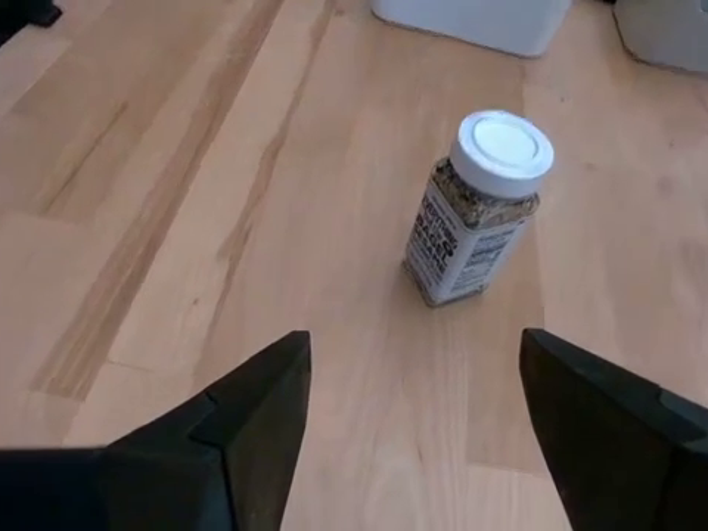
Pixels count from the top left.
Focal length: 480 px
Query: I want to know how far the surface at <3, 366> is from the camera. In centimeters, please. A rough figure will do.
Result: 23 cm
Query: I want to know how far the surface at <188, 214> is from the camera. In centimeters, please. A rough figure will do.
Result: 30 cm
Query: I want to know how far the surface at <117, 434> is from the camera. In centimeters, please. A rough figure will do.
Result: 22 cm
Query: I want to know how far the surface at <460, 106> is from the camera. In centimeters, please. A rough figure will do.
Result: 40 cm
